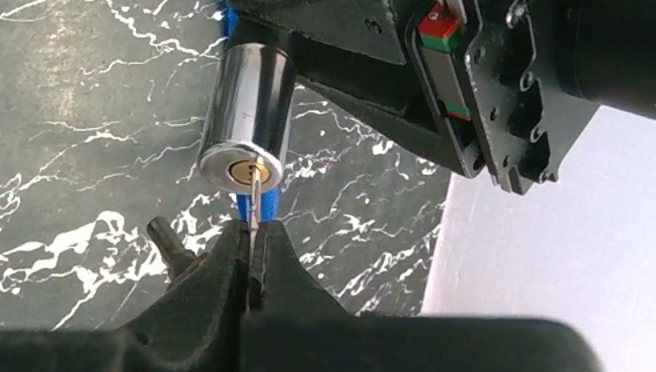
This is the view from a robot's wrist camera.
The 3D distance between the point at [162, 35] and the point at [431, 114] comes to 228mm.
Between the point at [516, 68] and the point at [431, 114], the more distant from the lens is the point at [431, 114].
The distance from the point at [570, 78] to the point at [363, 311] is 566mm.
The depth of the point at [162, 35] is 338mm.
